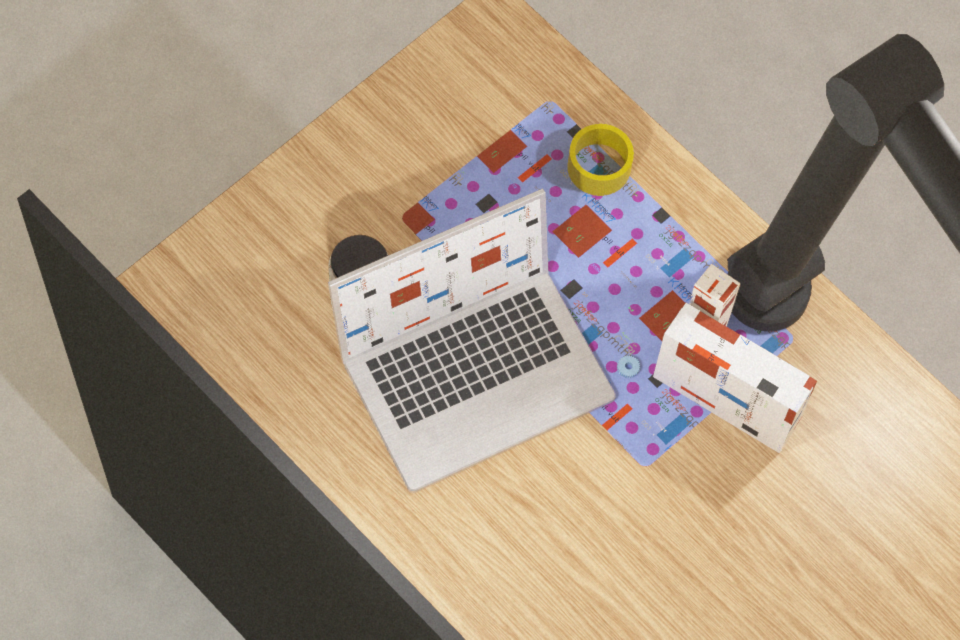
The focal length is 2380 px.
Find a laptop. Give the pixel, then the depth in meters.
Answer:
[465, 344], 3.306 meters

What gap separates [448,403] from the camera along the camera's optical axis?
3269mm

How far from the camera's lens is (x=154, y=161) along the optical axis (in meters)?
4.25

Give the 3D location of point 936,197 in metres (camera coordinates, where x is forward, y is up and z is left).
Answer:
(2.707, 0.139, -0.519)

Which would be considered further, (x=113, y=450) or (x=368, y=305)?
(x=113, y=450)

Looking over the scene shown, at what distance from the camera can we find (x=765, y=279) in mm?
3224

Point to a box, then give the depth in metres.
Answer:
(733, 377), 3.155 metres

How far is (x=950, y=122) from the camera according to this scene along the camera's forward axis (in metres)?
4.34

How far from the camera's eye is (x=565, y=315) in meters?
3.33

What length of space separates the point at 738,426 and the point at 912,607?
1.111 ft

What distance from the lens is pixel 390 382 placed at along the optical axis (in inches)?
129.10

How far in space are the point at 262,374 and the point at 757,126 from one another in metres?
1.38

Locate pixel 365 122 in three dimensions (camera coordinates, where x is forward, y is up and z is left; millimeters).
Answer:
(3456, 287, 166)

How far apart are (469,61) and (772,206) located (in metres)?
0.95

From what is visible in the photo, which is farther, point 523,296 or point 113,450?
point 113,450

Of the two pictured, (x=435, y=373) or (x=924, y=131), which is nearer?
(x=924, y=131)

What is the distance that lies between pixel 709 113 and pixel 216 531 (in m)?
1.37

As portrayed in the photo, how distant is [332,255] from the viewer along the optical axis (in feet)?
10.60

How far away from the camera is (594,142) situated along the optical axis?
3448mm
